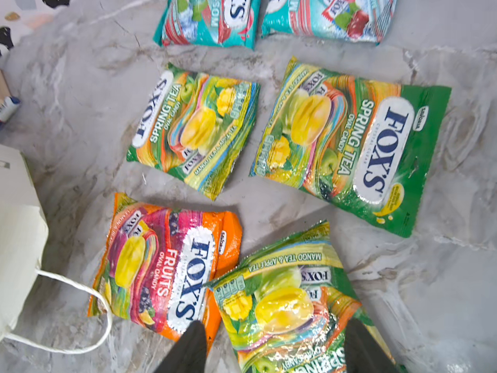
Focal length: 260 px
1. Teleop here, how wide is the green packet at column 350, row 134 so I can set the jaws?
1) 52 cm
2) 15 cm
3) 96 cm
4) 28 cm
2
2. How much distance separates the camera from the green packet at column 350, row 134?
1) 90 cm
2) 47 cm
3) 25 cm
3
